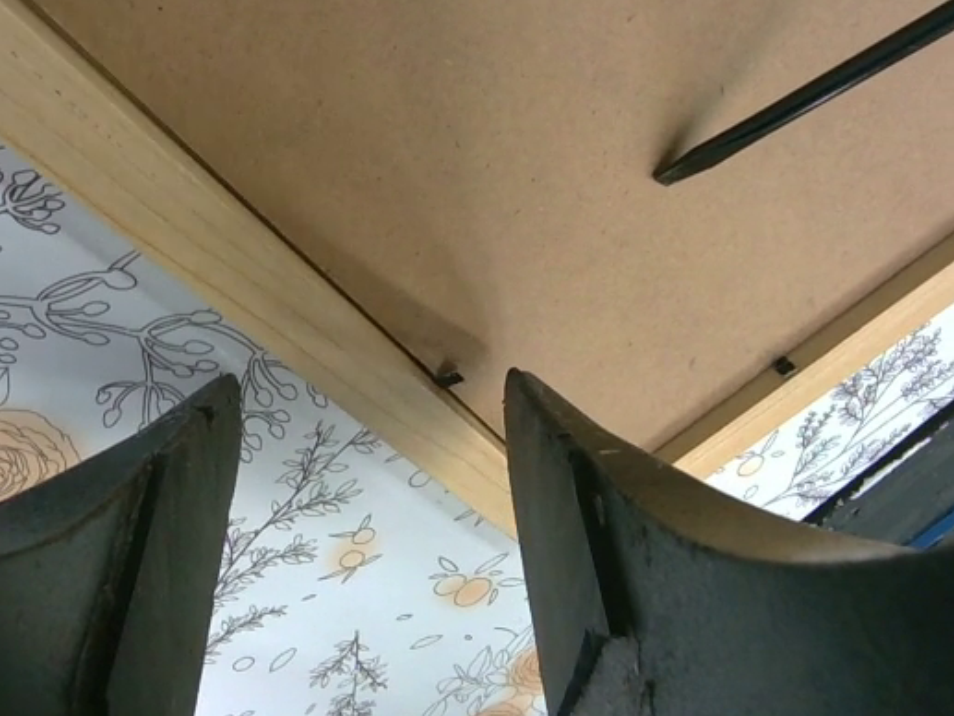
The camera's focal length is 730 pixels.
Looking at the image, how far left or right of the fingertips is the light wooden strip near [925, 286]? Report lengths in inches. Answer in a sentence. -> The left/right displacement of the light wooden strip near [925, 286] relative to the tool tip is 5.3in right.
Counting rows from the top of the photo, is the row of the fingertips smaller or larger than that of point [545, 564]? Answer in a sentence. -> The row number is smaller for the fingertips.
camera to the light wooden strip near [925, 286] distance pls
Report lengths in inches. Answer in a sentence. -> From the lens, the light wooden strip near [925, 286] is about 6.9in away.
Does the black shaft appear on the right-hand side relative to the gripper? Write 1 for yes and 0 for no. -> 1
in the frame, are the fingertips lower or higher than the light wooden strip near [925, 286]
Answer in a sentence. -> In the frame, the fingertips appear lower than the light wooden strip near [925, 286].
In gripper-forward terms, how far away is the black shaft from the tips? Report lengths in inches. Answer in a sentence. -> The approach depth from the fingertips to the black shaft is about 0.9in.
